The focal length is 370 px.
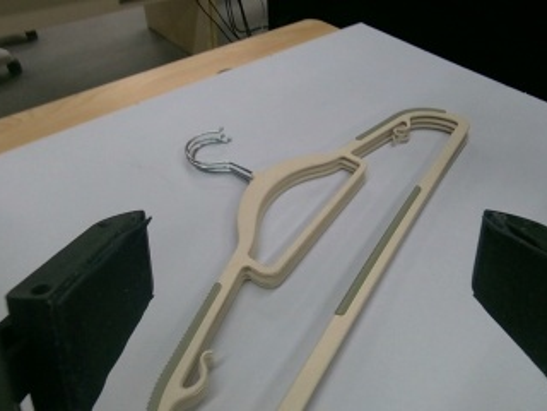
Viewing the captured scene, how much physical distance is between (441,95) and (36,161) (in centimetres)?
45.4

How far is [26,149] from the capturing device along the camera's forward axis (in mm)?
351

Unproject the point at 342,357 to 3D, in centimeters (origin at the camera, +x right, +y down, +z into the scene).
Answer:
(4.3, 9.5, 23.1)

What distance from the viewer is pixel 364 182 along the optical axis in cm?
34.3

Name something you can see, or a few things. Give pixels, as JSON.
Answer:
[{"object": "cream hanger", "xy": [322, 249]}]

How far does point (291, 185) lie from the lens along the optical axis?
33.4cm

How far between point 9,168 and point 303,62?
1.186 ft

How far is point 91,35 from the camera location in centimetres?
190.0

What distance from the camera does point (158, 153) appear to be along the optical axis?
1.170 feet

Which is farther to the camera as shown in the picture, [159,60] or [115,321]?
[159,60]

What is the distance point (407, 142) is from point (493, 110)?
0.140 m

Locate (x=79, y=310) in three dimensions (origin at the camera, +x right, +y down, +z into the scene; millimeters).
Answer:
(-34, 18, 64)

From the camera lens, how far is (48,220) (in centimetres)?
29.4

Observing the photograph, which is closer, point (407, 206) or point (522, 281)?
point (522, 281)

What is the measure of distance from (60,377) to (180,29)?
1.987 meters

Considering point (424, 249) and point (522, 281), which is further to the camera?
point (424, 249)

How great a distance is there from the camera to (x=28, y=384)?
0.199 ft

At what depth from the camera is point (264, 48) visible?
0.564m
